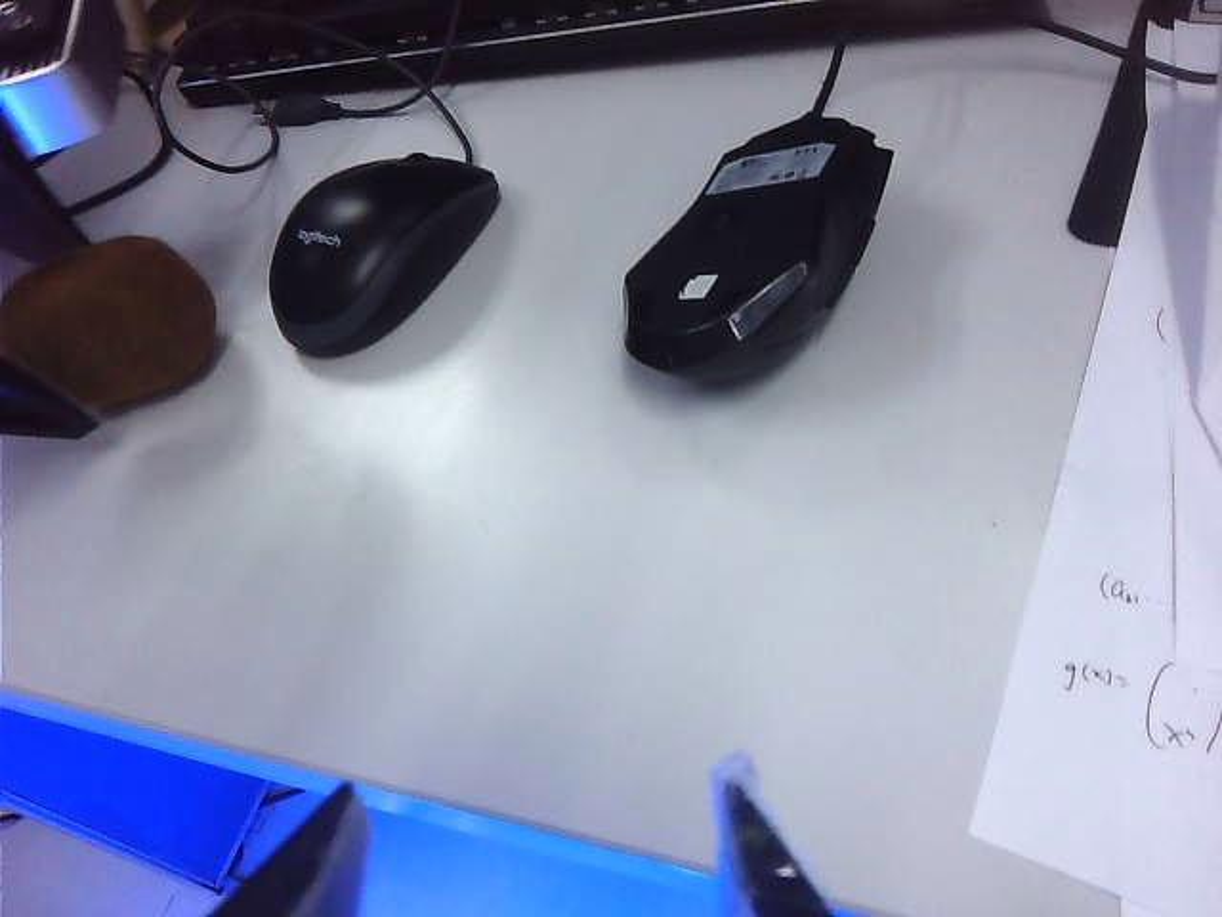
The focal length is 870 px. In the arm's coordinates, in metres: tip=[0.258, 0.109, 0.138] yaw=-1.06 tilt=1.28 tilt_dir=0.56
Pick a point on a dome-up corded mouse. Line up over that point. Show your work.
Dome-up corded mouse: at (379, 247)
Where the gripper would land: below the image
Error right in the image ≈ -0.099 m
Error up in the image ≈ 0.227 m
Image right, in the arm's axes = (cos(yaw), sin(yaw)) = (cos(-1.06), sin(-1.06)) = (0.489, -0.872)
Image up, in the arm's axes = (-sin(yaw), cos(yaw)) = (0.872, 0.489)
Move = error right × image right + error up × image up = -0.099 × (0.489, -0.872) + 0.227 × (0.872, 0.489) = (0.150, 0.197) m
Target = tip + move = (0.258, 0.109) + (0.150, 0.197) = (0.408, 0.306) m
Length of the move = √(0.150² + 0.197²) = 0.248 m
Lined up to begin with (within 0.02 m)? 0.248 ≥ 0.02, so no
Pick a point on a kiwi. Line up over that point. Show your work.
Kiwi: at (105, 323)
Where the gripper would land: below the image
Error right in the image ≈ -0.193 m
Error up in the image ≈ 0.198 m
Image right, in the arm's axes = (cos(yaw), sin(yaw)) = (cos(-1.06), sin(-1.06)) = (0.489, -0.872)
Image up, in the arm's axes = (-sin(yaw), cos(yaw)) = (0.872, 0.489)
Move = error right × image right + error up × image up = -0.193 × (0.489, -0.872) + 0.198 × (0.872, 0.489) = (0.078, 0.265) m
Target = tip + move = (0.258, 0.109) + (0.078, 0.265) = (0.336, 0.374) m
Length of the move = √(0.078² + 0.265²) = 0.276 m
Lined up to begin with (within 0.02 m)? 0.276 ≥ 0.02, so no
